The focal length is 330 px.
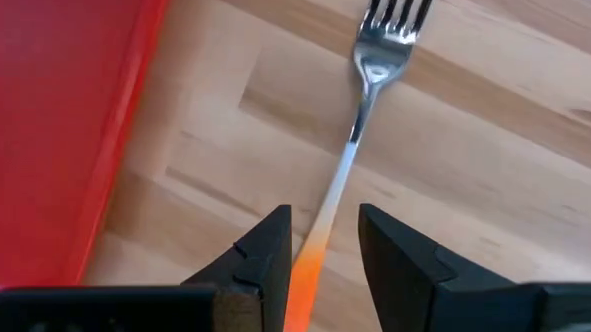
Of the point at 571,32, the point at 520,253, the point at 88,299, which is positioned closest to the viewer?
the point at 88,299

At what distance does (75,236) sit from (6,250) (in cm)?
4.6

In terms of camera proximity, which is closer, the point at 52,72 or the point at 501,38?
the point at 501,38

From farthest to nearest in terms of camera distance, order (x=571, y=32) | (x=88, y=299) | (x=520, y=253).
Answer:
(x=520, y=253) > (x=571, y=32) > (x=88, y=299)

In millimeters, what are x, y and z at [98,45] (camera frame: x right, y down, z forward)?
(-97, -59, 158)

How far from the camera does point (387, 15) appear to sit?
14.4cm

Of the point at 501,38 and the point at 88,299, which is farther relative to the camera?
the point at 501,38

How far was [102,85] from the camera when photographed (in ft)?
0.531

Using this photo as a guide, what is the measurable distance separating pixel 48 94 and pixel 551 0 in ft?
0.796

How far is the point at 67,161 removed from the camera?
0.171 metres

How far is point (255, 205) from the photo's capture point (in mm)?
168

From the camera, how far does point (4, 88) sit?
16.7cm

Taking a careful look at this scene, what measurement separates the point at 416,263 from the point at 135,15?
16.3cm

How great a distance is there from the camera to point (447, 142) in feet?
0.504

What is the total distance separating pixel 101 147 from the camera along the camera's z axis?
0.159m

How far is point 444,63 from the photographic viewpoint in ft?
0.482

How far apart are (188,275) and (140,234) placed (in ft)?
0.113

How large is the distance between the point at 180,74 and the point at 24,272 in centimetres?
14.8

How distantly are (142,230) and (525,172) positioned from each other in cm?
19.7

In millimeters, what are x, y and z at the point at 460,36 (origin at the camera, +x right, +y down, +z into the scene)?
(75, -59, 144)

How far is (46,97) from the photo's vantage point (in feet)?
0.544

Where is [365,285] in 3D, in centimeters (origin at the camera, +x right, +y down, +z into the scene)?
(3.7, 6.3, 17.1)
